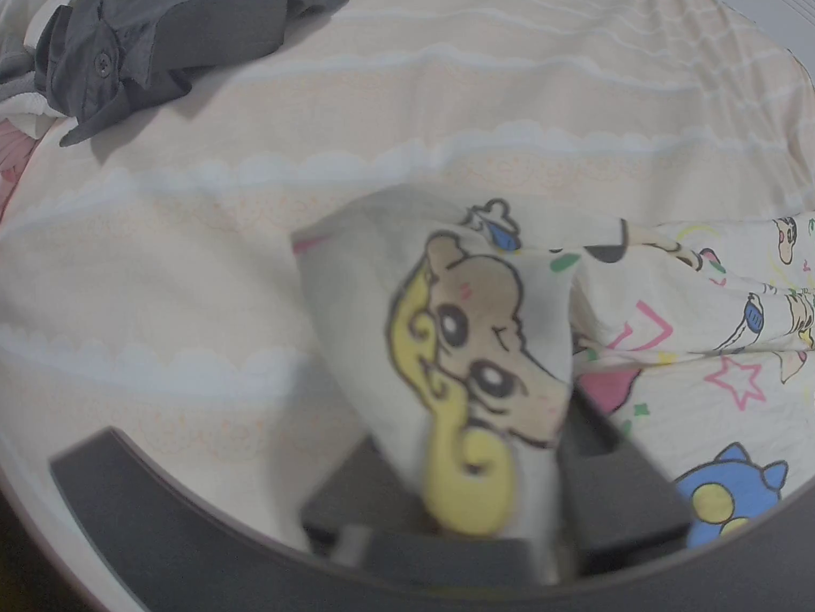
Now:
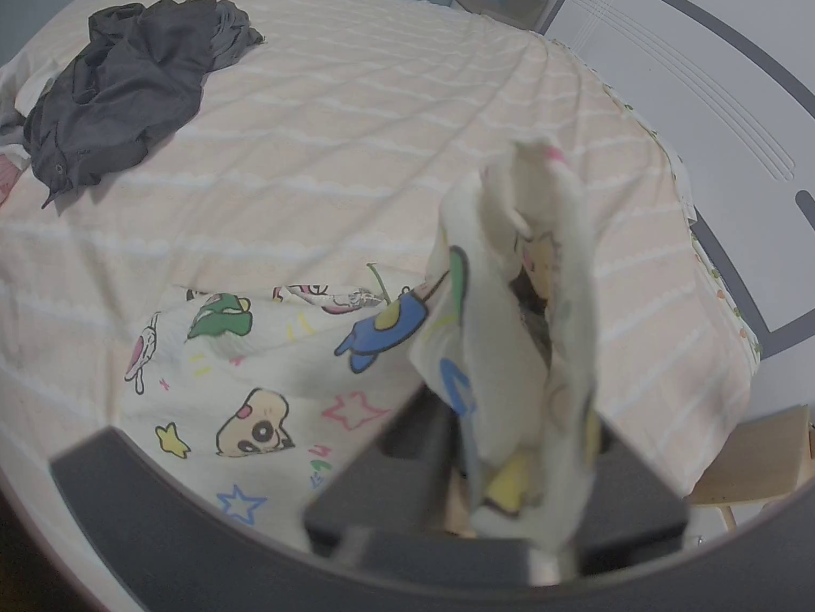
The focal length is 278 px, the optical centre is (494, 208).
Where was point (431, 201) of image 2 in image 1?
[695, 97]
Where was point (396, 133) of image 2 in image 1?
[612, 31]
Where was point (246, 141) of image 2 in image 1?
[461, 20]
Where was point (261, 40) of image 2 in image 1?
out of view
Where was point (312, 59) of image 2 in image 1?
out of view
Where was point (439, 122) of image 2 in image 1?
[631, 26]
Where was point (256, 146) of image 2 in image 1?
[482, 26]
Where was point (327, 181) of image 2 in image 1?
[602, 67]
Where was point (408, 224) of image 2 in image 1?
[700, 117]
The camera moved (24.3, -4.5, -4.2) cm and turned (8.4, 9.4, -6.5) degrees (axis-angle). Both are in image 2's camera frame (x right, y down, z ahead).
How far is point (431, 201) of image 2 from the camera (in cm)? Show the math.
In image 1: (695, 97)
Lens distortion: too large to triangulate
Depth by eye ≈ 31.4 cm
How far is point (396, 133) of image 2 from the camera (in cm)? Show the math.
In image 1: (612, 31)
Lens distortion: too large to triangulate
Depth by eye ≈ 36.3 cm
